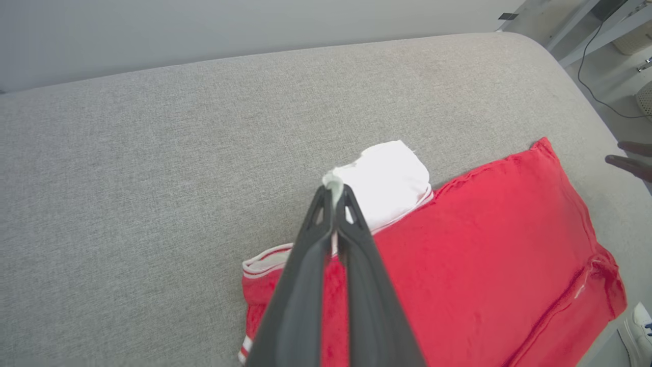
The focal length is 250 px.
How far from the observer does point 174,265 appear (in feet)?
0.640

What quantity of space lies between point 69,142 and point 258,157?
0.555 feet

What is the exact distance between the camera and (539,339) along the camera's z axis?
242 millimetres

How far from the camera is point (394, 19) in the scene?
55.3cm

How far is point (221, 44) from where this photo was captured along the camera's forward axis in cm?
48.5

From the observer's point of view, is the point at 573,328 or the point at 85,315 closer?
the point at 85,315

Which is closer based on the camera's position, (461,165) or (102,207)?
(102,207)

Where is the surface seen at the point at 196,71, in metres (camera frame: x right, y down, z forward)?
(-0.148, -0.118, 0.282)

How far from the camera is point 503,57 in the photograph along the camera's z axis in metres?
0.432

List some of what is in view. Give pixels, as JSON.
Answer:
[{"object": "white sleeve", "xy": [386, 179]}]

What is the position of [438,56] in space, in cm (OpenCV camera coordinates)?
(17.9, -18.6, 38.9)

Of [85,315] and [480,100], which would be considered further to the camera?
[480,100]

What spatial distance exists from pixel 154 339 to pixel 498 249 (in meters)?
0.331

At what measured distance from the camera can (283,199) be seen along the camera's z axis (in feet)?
0.765

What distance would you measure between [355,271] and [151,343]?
19.7 centimetres

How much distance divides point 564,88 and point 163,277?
0.675m

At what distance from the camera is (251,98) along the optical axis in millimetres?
274

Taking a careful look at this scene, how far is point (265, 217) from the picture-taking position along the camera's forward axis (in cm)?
22.4
